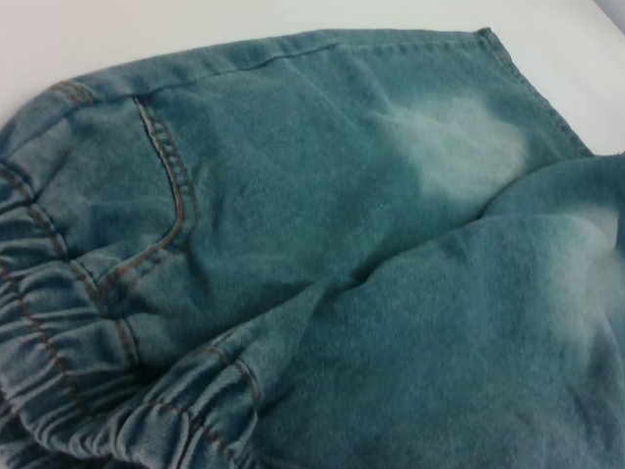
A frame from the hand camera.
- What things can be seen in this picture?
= A pair of faded blue denim bottoms with a gathered waist is lying on a white surface.
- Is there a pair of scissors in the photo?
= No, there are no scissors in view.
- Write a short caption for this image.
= Faded denim on a white surface
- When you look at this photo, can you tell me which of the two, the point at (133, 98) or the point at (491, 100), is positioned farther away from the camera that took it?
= point at (491, 100)
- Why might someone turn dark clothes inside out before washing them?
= To help keep the colour from fading
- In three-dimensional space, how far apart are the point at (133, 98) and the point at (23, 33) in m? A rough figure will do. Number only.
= 0.05
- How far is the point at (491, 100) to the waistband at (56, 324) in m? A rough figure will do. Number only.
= 0.38
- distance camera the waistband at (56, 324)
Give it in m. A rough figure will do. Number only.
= 0.20
